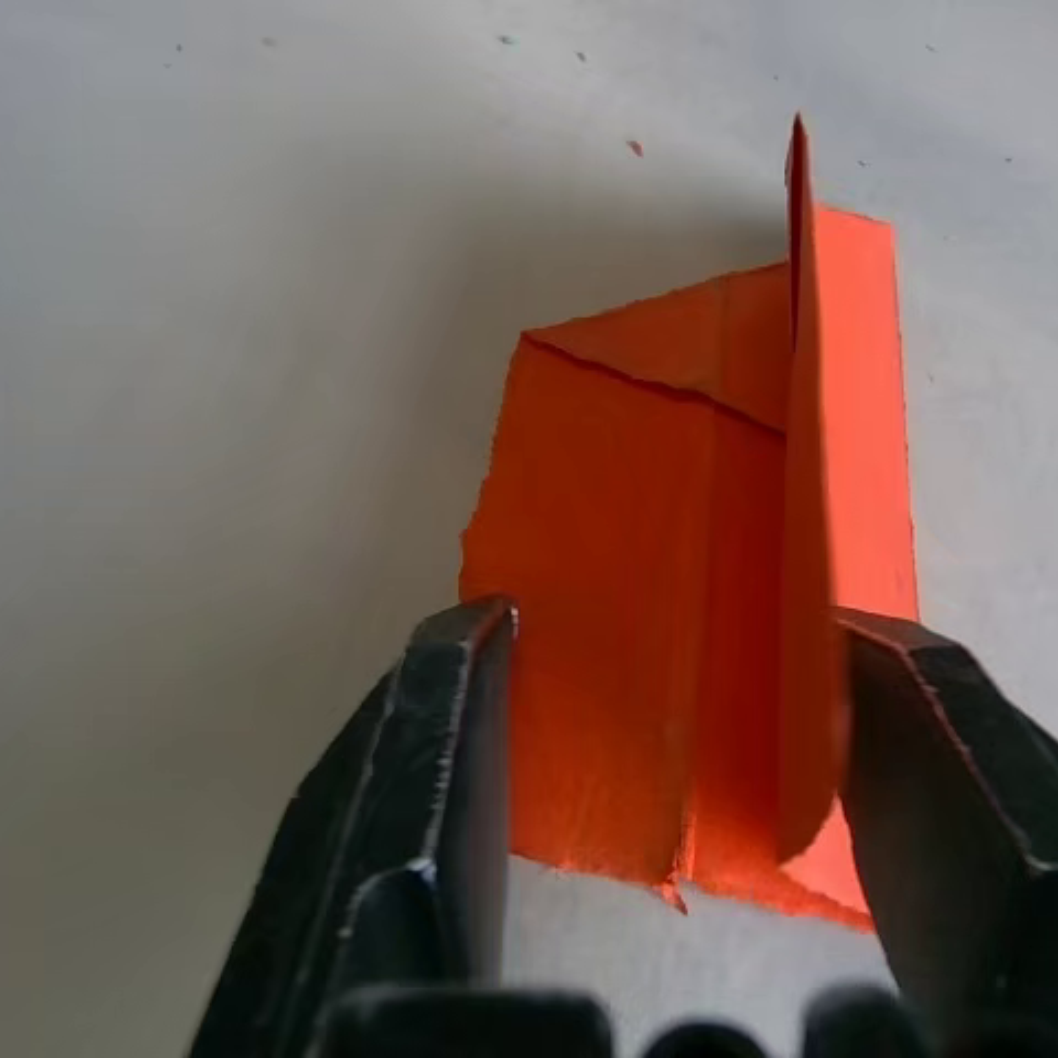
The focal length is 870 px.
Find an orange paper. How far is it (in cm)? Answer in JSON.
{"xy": [693, 490], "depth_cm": 11.5}
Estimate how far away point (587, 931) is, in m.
0.105
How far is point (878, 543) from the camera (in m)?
0.125
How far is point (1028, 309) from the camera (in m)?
0.196
